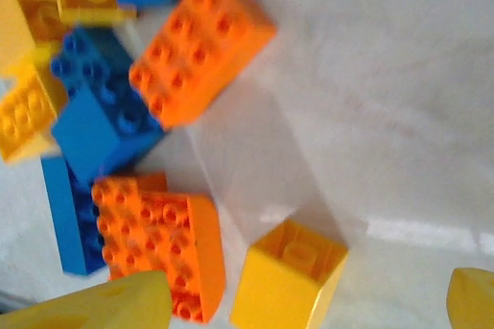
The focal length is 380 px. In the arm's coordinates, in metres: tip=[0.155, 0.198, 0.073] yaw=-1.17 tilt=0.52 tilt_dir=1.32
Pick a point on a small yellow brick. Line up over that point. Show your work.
Small yellow brick: pixel (285, 288)
Spot straight below the gripper: (374, 211)
Gap right in the image ≈ -0.025 m
Gap up in the image ≈ -0.024 m
Image right, in the arm's axes = (cos(yaw), sin(yaw)) = (cos(-1.17), sin(-1.17)) = (0.390, -0.921)
Image up, in the arm's axes = (-sin(yaw), cos(yaw)) = (0.921, 0.390)
Move = gap right * image right + gap up * image up = -0.025 * (0.390, -0.921) + (-0.024) * (0.921, 0.390) = (-0.032, 0.014) m
Target = tip + move = (0.155, 0.198) + (-0.032, 0.014) = (0.123, 0.212) m
Distance to move = sqrt((-0.032)^2 + 0.014^2) = 0.035 m
Lined up to begin with (within 0.02 m)? 0.035 >= 0.02, so no
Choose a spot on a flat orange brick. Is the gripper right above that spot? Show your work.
Flat orange brick: pixel (162, 246)
Spot straight below the gripper: (374, 211)
Gap right in the image ≈ -0.097 m
Gap up in the image ≈ -0.025 m
Image right, in the arm's axes = (cos(yaw), sin(yaw)) = (cos(-1.17), sin(-1.17)) = (0.390, -0.921)
Image up, in the arm's axes = (-sin(yaw), cos(yaw)) = (0.921, 0.390)
Move = gap right * image right + gap up * image up = -0.097 * (0.390, -0.921) + (-0.025) * (0.921, 0.390) = (-0.061, 0.080) m
Target = tip + move = (0.155, 0.198) + (-0.061, 0.080) = (0.094, 0.278) m
Distance to move = sqrt((-0.061)^2 + 0.080^2) = 0.101 m
Lined up (within 0.02 m)? 0.101 >= 0.02, so no
